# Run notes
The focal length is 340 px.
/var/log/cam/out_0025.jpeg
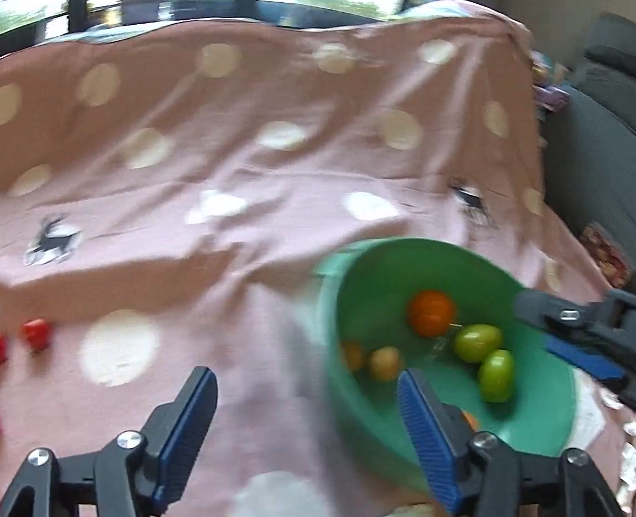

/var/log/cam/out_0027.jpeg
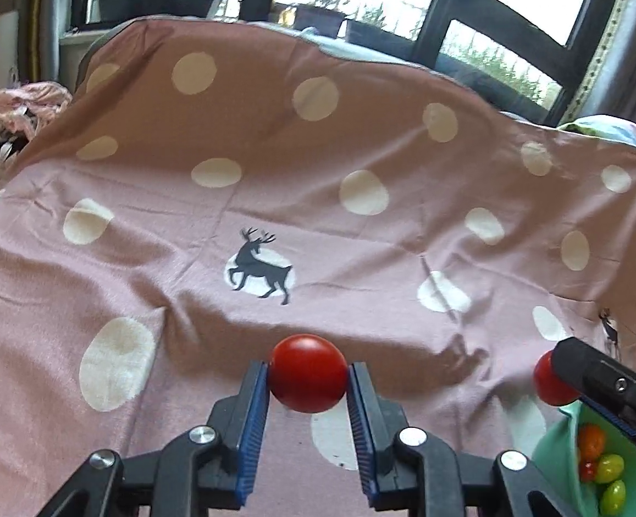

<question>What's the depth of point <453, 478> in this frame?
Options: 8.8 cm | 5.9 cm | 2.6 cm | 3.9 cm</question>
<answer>5.9 cm</answer>
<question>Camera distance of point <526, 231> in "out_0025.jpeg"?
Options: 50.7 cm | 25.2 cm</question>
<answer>50.7 cm</answer>
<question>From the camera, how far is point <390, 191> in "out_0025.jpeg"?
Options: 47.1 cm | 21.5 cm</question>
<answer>47.1 cm</answer>
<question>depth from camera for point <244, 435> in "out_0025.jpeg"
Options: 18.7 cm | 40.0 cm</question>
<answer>18.7 cm</answer>
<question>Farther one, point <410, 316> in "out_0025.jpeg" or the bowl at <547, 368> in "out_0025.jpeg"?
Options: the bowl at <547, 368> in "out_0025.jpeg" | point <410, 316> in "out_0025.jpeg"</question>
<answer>point <410, 316> in "out_0025.jpeg"</answer>
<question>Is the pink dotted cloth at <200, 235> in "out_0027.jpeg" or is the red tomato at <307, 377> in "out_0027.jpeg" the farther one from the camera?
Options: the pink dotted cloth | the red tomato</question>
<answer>the pink dotted cloth</answer>
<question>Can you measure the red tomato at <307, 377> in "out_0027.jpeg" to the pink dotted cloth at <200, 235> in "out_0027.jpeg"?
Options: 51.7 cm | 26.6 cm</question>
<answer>26.6 cm</answer>
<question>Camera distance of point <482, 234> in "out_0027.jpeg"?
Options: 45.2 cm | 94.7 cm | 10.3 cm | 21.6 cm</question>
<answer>45.2 cm</answer>
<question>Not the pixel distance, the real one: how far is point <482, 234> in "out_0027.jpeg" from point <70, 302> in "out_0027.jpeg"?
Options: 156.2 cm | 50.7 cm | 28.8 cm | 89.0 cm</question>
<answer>50.7 cm</answer>
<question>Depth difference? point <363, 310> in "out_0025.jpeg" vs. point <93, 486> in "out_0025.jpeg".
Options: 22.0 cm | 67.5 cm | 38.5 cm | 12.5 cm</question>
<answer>22.0 cm</answer>
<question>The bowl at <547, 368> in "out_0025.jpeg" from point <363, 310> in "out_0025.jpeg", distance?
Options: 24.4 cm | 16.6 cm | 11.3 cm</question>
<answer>16.6 cm</answer>
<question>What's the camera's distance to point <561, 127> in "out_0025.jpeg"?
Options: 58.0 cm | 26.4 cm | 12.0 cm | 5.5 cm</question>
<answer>58.0 cm</answer>
